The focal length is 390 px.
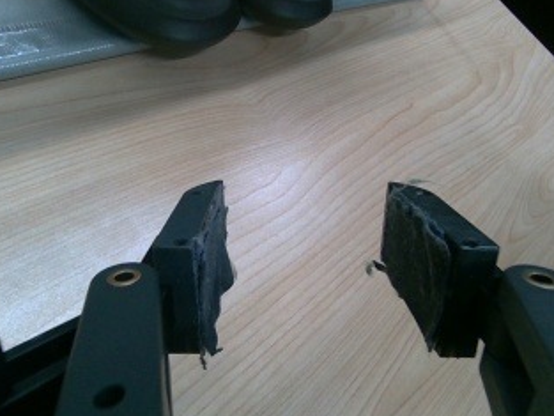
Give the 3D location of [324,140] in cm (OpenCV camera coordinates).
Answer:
(3.2, -4.5, 25.6)

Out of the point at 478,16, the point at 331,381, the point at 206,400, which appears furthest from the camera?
the point at 478,16

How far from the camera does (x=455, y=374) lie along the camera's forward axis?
0.702 ft

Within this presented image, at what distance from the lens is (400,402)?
0.631ft

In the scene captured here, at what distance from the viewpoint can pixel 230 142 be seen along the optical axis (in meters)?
0.223

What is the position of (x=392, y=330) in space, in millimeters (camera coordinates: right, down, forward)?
(62, 66, 210)

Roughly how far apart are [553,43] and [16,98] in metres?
0.728

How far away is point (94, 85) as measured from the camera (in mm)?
202

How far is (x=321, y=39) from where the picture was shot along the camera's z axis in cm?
30.9

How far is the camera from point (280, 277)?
19.6cm

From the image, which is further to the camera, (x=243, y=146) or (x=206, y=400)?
(x=243, y=146)

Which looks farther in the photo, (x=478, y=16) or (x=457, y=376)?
(x=478, y=16)

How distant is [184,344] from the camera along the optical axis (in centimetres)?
7.8

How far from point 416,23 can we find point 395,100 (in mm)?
136

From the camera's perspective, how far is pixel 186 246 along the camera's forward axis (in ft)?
0.243

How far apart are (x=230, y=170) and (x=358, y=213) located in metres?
0.083

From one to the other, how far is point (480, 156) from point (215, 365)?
10.98 inches

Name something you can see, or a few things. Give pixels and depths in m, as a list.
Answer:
- table (317,108): 0.269 m
